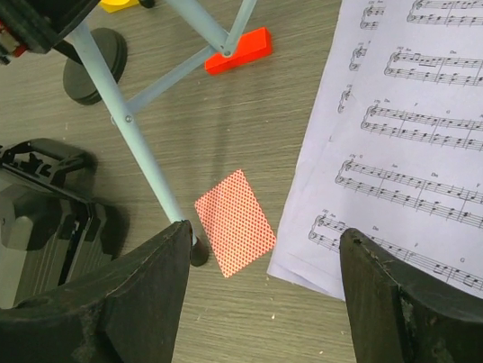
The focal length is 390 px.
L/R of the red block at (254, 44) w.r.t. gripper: left
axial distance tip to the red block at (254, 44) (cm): 29
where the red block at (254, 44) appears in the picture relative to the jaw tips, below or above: above
